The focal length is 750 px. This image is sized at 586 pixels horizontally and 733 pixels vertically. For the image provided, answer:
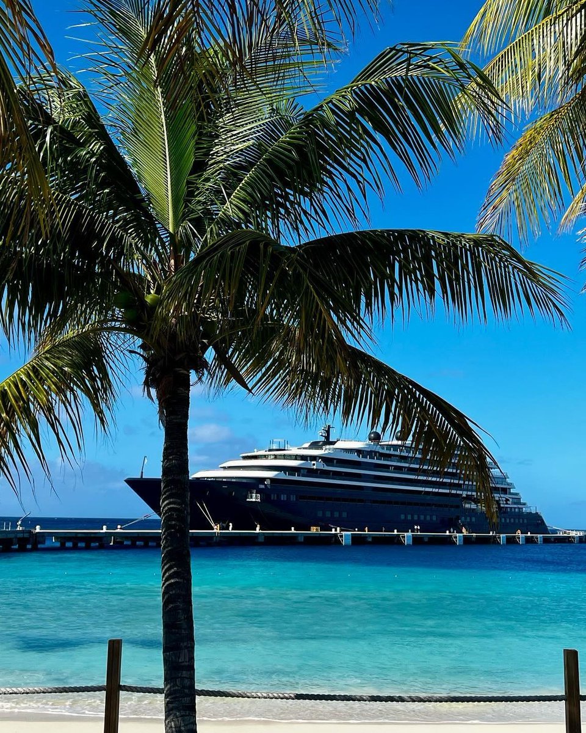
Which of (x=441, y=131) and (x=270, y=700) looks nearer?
(x=441, y=131)

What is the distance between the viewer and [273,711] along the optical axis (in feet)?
42.1

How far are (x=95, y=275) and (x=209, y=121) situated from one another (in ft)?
5.09

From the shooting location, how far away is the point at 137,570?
44.8 metres

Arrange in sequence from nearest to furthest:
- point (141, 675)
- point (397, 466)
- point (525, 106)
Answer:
point (525, 106) → point (141, 675) → point (397, 466)

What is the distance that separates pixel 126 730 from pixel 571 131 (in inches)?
382

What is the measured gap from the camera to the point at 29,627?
2439cm

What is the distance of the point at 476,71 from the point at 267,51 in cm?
167

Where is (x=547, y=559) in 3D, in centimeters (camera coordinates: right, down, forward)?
(2499, 1889, 7375)

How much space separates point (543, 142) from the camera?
273 inches

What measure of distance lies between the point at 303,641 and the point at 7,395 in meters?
18.8

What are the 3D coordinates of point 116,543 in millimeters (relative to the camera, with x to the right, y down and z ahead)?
(-16086, 16198, 68688)

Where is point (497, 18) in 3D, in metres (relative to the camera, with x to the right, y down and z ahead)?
(1.79, -3.04, 6.58)

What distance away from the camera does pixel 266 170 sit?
17.8ft

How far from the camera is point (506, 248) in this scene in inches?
208

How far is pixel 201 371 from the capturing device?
557 cm

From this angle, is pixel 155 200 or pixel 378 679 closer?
pixel 155 200

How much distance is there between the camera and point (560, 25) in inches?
239

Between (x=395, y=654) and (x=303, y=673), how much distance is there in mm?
3441

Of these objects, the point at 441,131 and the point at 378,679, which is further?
the point at 378,679

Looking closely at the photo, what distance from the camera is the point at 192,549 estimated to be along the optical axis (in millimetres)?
60688

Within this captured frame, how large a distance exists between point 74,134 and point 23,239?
277cm

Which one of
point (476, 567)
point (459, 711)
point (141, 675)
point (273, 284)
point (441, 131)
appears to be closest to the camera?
point (273, 284)
